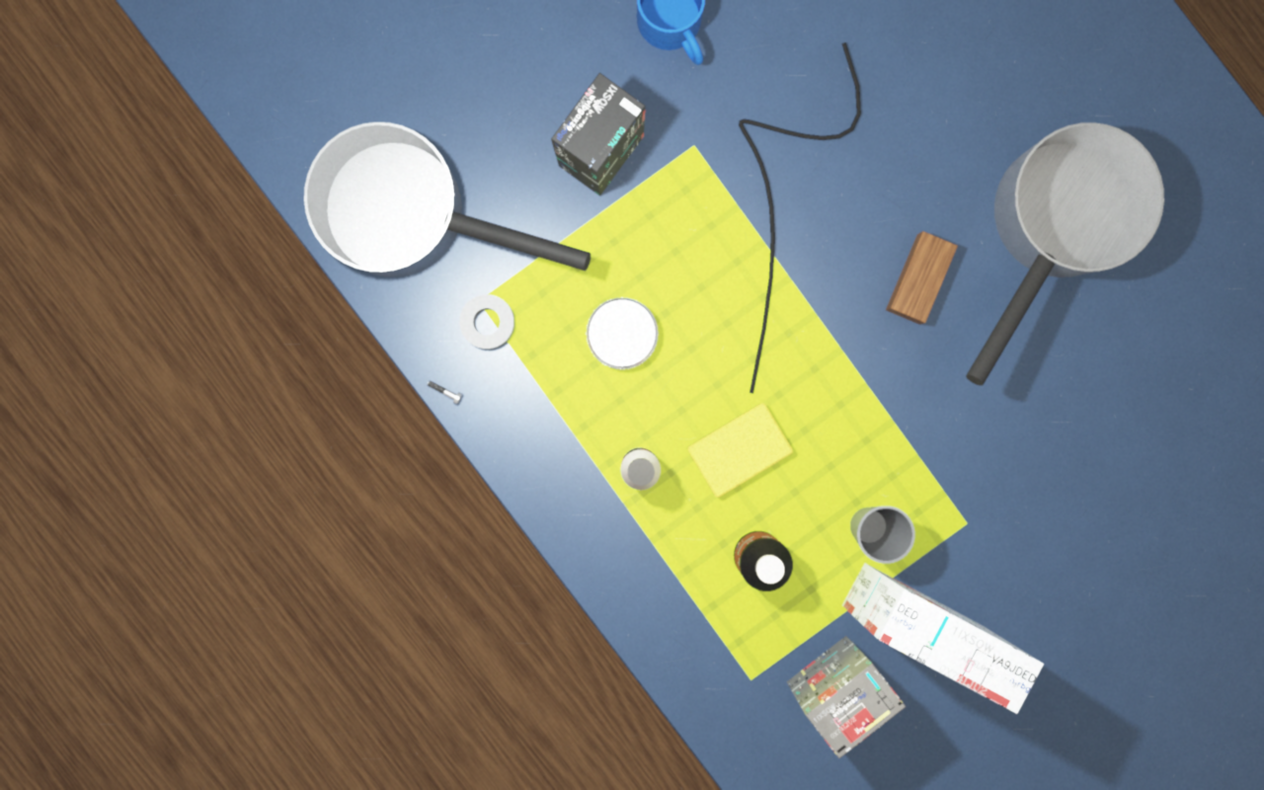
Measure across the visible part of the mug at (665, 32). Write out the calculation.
Physical size ≈ 6.9 cm
Opposite edges: (640, 32), (697, 32)
Apparent size = 697 - 640 = 57 px
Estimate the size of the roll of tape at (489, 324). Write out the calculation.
Physical size ≈ 6.6 cm
Opposite edges: (467, 302), (506, 341)
Apparent size = sqrt((506 - 467)^2 + (341 - 302)^2) = 55 px
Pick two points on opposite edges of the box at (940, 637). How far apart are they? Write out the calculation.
Physical size ≈ 6.3 cm
Opposite edges: (926, 665), (955, 611)
Apparent size = sqrt((955 - 926)^2 + (665 - 611)^2) = 61 px
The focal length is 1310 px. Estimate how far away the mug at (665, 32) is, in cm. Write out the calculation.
Depth = focal length * physical size / apparent size = 1310 * 6.9 / 57 = 158.6 cm
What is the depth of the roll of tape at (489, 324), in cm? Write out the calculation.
Depth = focal length * physical size / apparent size = 1310 * 6.6 / 55 = 157.2 cm
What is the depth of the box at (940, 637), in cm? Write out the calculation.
Depth = focal length * physical size / apparent size = 1310 * 6.3 / 61 = 135.3 cm
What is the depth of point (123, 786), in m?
2.304
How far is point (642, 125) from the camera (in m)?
1.507
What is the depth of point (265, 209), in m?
2.313
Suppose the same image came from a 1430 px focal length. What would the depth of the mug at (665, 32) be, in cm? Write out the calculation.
Depth = focal length * physical size / apparent size = 1430 * 6.9 / 57 = 173.1 cm
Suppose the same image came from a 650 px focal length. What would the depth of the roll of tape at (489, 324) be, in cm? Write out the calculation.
Depth = focal length * physical size / apparent size = 650 * 6.6 / 55 = 78.0 cm
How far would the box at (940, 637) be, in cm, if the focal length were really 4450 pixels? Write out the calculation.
Depth = focal length * physical size / apparent size = 4450 * 6.3 / 61 = 459.6 cm
